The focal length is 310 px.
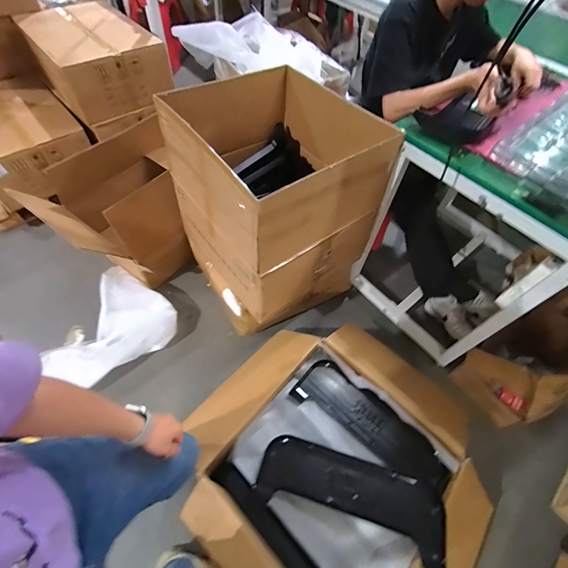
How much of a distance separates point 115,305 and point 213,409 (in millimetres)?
644

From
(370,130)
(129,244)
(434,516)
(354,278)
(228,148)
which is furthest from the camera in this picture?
(354,278)

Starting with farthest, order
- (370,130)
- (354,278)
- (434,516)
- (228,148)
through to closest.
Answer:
(354,278), (228,148), (370,130), (434,516)

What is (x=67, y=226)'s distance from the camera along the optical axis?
1.248 meters

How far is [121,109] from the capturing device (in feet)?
5.129

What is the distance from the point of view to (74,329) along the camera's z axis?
133.9cm

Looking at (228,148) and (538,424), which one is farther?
(538,424)

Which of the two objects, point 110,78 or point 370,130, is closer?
point 370,130

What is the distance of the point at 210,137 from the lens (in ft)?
3.565

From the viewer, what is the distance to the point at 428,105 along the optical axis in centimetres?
88.1

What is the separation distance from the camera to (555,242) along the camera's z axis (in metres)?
0.724

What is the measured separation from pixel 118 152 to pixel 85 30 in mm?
702

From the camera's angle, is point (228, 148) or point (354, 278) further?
point (354, 278)

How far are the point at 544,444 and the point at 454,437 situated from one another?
713 mm

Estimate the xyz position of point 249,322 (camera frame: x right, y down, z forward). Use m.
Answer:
(-0.140, 0.156, 1.285)

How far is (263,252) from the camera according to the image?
82.5 centimetres

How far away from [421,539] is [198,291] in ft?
3.915

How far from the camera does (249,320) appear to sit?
1274mm

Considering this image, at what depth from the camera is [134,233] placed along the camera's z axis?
131.3cm

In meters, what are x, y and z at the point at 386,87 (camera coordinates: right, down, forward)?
(0.328, -0.630, 1.008)

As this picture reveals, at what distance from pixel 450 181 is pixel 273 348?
0.780 meters

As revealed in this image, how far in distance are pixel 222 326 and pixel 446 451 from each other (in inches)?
36.99

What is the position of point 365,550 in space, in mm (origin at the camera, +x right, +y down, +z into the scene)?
(212, 694, 819)
